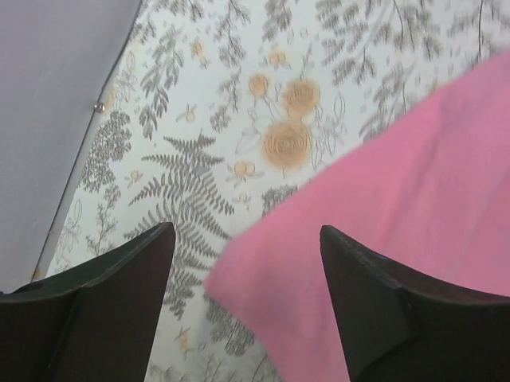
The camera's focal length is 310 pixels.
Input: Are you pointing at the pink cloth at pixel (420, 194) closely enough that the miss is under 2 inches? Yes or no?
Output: No
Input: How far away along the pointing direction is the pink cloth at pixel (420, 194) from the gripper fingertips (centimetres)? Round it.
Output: Around 7 centimetres
